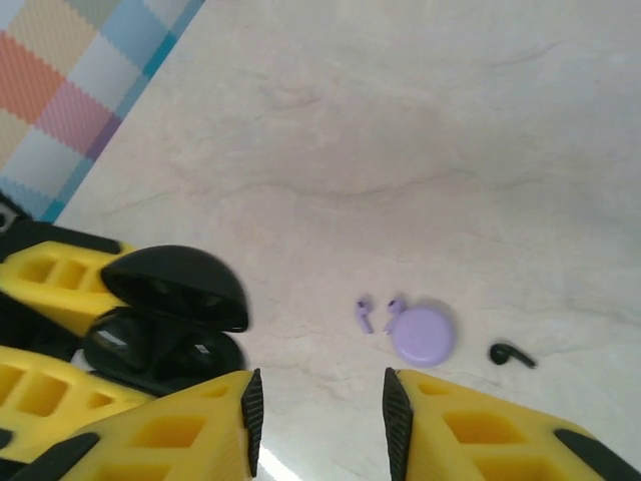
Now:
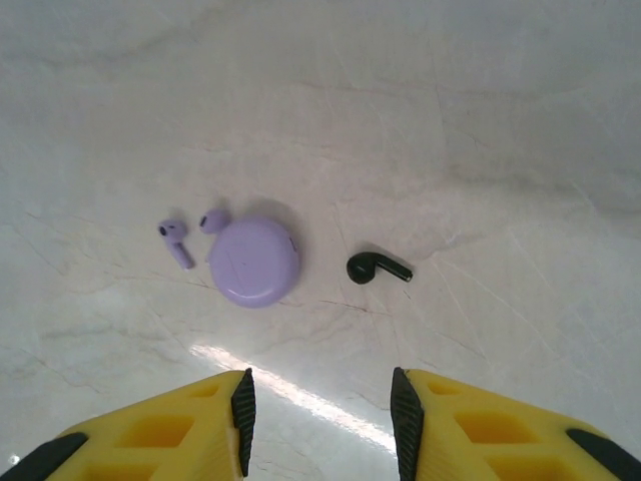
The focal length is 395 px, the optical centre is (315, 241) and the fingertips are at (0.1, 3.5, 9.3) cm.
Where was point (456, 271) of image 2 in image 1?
[568, 369]
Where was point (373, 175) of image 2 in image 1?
[511, 295]
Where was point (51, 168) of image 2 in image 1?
[279, 252]
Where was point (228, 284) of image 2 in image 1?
[404, 346]
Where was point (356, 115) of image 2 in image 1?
[503, 257]
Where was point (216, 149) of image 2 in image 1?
[402, 261]
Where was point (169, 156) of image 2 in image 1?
[368, 259]
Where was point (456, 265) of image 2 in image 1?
[569, 364]
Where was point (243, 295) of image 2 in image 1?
[412, 356]
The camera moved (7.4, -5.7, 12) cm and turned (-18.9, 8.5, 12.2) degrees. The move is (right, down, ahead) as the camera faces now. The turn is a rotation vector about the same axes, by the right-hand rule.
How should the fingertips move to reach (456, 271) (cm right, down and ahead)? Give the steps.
In image 1: (568, 369)
Lens distortion: small
Without the rotation = (568, 369) rotated by (18.9, -8.5, -12.2) degrees = (492, 187)
Parallax in y = 187 - 271 = -84 px
Pixels from centre = 187 - 241 = -54 px
Depth = (focal length * move down - pixels from centre * move ahead) / parallax = (395 * (-5.7) - (-54) * 12) / (-84) = (-2251.5 - (-648)) / (-84) = -1603.5 / (-84) = 19.1 cm
Right of the camera = (x - centre x) * depth / focal length = (456 - 315) * 19.1 / 395 = 6.8 cm
Down from the camera = (y - centre y) * depth / focal length = (271 - 241) * 19.1 / 395 = 1.5 cm
Offset = (right, down, depth) - fingertips = (6.8, 1.5, 19.1) - (0.1, 3.5, 9.3) = (6.7, -2.0, 9.8) cm
Between the fingers? no
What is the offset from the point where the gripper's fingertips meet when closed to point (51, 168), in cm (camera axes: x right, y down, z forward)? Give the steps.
In image 1: (279, 252)
Lens distortion: small
Without the rotation = (279, 252) rotated by (18.9, -8.5, -12.2) degrees = (204, 132)
Parallax in x = 204 - 51 = 153 px
Pixels from centre = 204 - 315 = -111 px
Depth = (focal length * move right - pixels from centre * move ahead) / parallax = (395 * 7.4 - (-111) * 12) / 153 = (2923 - (-1332)) / 153 = 4255 / 153 = 27.8 cm
Right of the camera ≈ -18.8 cm
Down from the camera ≈ -5.2 cm
Offset = (right, down, depth) - fingertips = (-18.8, -5.2, 27.8) - (0.1, 3.5, 9.3) = (-18.9, -8.7, 18.5) cm
Between the fingers? no
